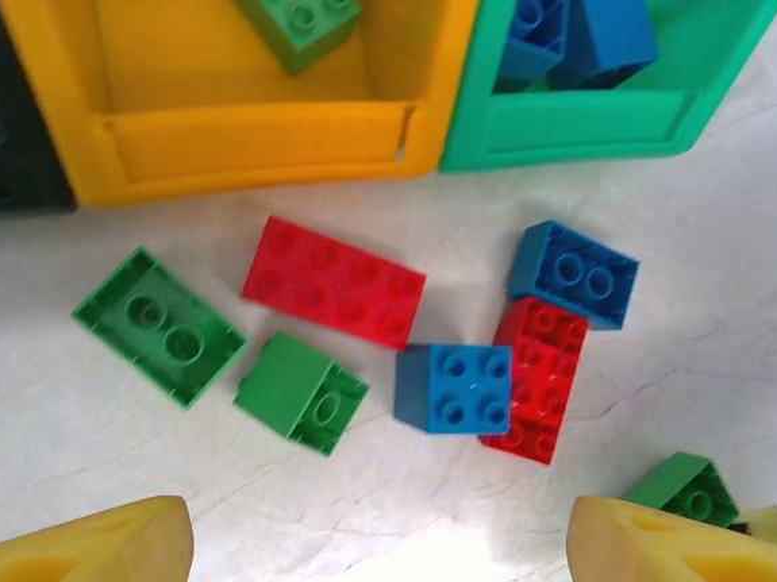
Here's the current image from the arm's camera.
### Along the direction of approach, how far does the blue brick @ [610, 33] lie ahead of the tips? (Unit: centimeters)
About 17.5 centimeters.

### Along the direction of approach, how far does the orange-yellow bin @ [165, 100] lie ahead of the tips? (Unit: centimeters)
About 14.2 centimeters.

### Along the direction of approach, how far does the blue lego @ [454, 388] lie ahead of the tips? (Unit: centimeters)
About 8.9 centimeters.

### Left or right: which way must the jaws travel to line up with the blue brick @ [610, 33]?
Right.

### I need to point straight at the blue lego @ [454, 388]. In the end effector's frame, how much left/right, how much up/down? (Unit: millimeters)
27 millimeters right, then 28 millimeters down.

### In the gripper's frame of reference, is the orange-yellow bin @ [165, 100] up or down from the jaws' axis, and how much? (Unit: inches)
2.4 inches up.

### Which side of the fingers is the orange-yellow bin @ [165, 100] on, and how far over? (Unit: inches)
3.1 inches left.

